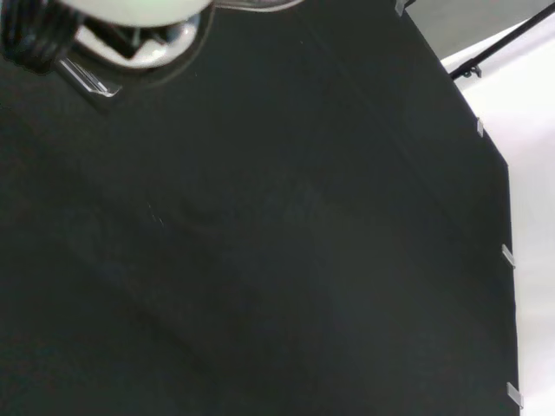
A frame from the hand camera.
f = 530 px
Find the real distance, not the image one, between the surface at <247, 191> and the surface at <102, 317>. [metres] 0.175
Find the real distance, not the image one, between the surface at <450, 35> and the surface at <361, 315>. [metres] 1.217
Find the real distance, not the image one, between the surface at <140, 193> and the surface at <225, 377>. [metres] 0.142
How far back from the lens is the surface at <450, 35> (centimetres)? 150.3
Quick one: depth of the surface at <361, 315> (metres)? 0.518
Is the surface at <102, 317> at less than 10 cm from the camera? no
